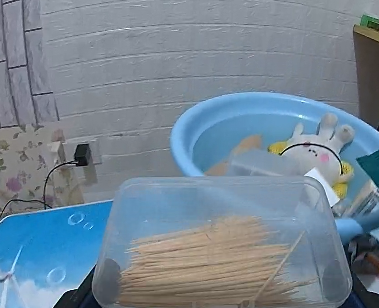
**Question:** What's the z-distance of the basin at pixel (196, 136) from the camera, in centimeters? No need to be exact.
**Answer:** About 31 cm

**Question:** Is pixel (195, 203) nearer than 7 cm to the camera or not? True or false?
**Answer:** False

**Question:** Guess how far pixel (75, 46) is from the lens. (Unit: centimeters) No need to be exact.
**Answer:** About 66 cm

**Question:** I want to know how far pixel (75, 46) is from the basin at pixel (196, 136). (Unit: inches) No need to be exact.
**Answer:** About 21 in

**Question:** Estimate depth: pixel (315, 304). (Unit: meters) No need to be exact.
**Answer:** About 0.08 m

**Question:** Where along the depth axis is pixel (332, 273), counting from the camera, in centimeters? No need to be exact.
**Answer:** About 8 cm

